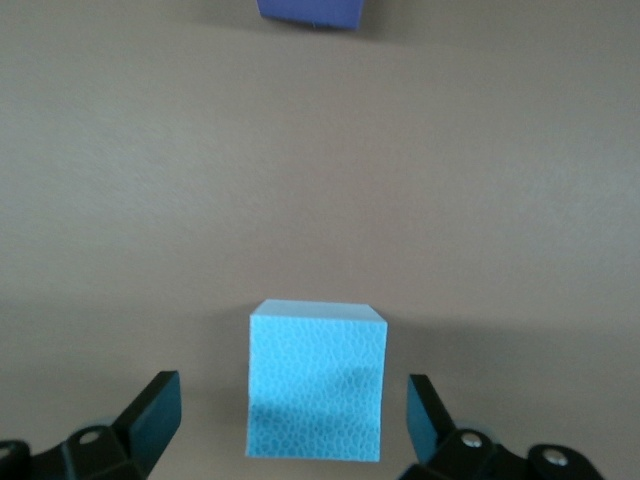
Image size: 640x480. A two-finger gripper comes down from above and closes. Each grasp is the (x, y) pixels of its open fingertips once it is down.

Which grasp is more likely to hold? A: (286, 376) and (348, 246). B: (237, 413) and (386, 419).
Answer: B

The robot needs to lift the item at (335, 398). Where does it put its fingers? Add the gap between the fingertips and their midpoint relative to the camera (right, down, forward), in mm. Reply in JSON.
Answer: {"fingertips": [[234, 363], [392, 370]], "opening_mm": 79, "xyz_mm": [-4, 63, 194]}

